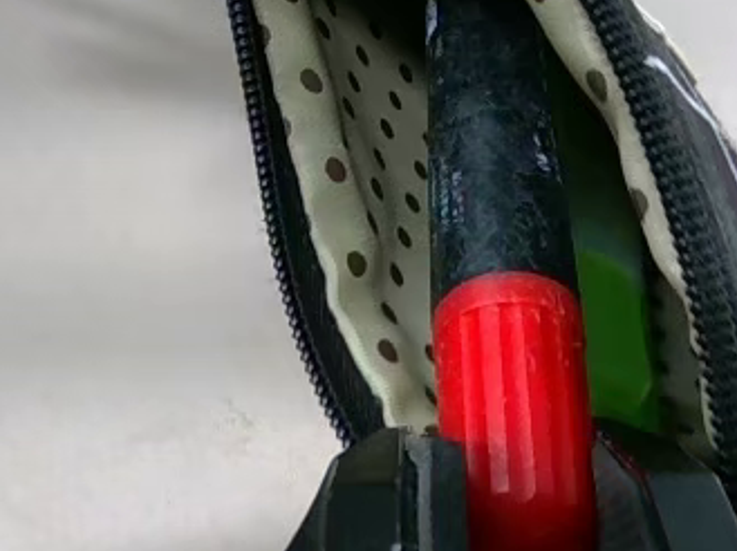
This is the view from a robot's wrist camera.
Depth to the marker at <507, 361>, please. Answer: 9.7 cm.
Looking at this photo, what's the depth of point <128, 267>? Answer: 20.0 cm.
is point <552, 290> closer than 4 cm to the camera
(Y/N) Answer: N.
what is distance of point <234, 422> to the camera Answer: 18.4 cm.
